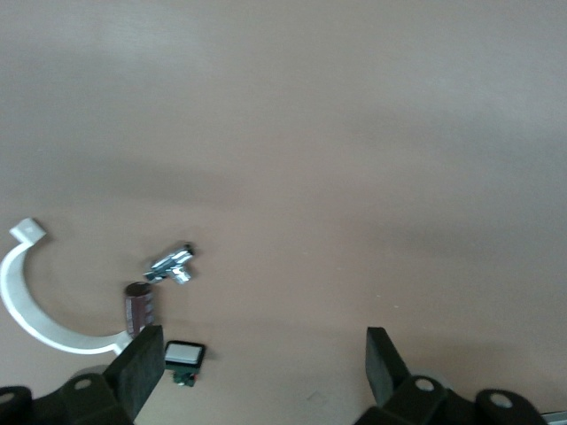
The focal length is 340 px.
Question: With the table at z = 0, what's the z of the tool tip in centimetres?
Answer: About 21.2 centimeters

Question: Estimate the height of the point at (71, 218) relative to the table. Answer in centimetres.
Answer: About 0.0 centimeters

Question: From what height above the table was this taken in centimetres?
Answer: About 34.2 centimeters

